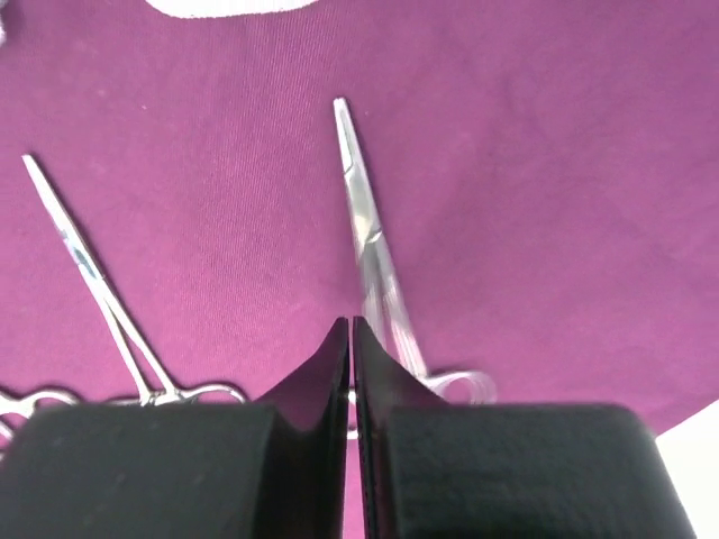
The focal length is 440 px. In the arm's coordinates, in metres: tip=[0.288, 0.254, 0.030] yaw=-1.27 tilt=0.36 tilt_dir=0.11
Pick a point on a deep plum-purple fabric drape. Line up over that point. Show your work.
Deep plum-purple fabric drape: at (539, 202)
Going straight down, the gripper lands at: (349, 308)
Gap right in the picture ≈ 0.063 m
Gap up in the picture ≈ 0.040 m
Picture right, in the arm's axes = (cos(yaw), sin(yaw)) = (cos(-1.27), sin(-1.27)) = (0.296, -0.955)
Picture up, in the arm's axes = (-sin(yaw), cos(yaw)) = (0.955, 0.296)
Move = gap right × picture right + gap up × picture up = 0.063 × (0.296, -0.955) + 0.040 × (0.955, 0.296) = (0.057, -0.048) m
New position = tip + move = (0.288, 0.254) + (0.057, -0.048) = (0.345, 0.206) m
Length of the move = √(0.057² + (-0.048)²) = 0.075 m
Lined up before moving (within 0.02 m)? 0.075 ≥ 0.02, so no
